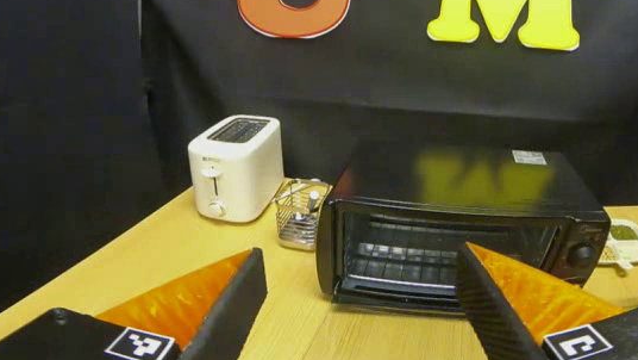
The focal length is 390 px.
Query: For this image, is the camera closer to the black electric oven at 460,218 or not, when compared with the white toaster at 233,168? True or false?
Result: true
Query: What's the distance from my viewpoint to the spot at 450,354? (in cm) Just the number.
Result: 39.5
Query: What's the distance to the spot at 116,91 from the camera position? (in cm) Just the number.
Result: 78.4
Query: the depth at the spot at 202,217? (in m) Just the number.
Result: 0.672
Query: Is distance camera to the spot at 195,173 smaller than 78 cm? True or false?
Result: true
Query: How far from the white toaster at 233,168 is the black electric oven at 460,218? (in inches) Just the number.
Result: 14.3
